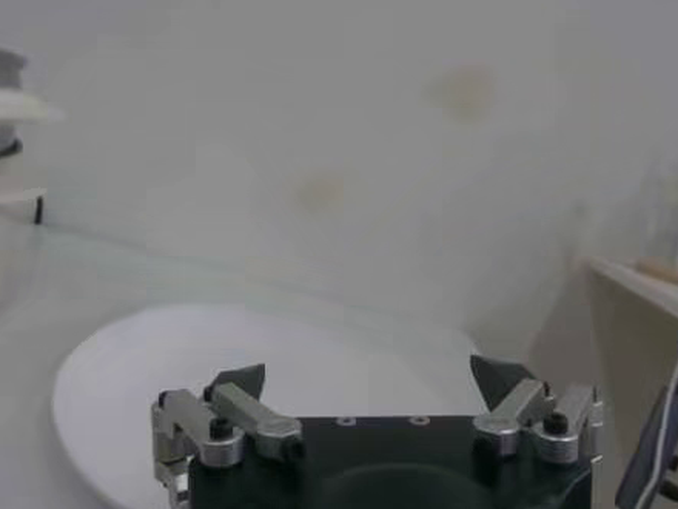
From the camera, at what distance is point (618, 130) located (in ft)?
2.229

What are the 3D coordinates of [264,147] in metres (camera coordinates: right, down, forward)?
(-0.100, -0.143, 0.681)

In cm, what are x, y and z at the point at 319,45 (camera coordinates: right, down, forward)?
(-2.5, -26.9, 65.3)

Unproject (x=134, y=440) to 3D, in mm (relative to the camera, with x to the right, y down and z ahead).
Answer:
(-134, 122, 335)

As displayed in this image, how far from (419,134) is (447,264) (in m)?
0.185

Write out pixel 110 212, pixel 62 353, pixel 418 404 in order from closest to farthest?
1. pixel 62 353
2. pixel 418 404
3. pixel 110 212

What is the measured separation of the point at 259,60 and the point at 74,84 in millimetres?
247

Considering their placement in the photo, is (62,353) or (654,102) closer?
(62,353)

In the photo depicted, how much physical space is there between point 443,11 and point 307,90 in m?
0.200

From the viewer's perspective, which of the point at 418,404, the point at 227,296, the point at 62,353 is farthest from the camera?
the point at 227,296

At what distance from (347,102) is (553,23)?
28.5cm

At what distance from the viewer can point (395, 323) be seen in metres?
0.697

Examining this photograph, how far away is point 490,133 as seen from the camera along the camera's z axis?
0.679m

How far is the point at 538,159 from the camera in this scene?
688 mm

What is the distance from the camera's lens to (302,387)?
45.9cm

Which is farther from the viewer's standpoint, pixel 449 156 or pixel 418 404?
pixel 449 156

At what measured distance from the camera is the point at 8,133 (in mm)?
409

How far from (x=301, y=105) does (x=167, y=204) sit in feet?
0.741

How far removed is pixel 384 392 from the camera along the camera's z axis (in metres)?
0.483

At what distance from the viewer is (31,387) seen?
0.374 m

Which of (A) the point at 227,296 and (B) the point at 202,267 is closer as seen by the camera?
(A) the point at 227,296

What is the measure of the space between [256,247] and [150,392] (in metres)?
0.341

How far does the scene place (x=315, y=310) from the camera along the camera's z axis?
66.4 centimetres
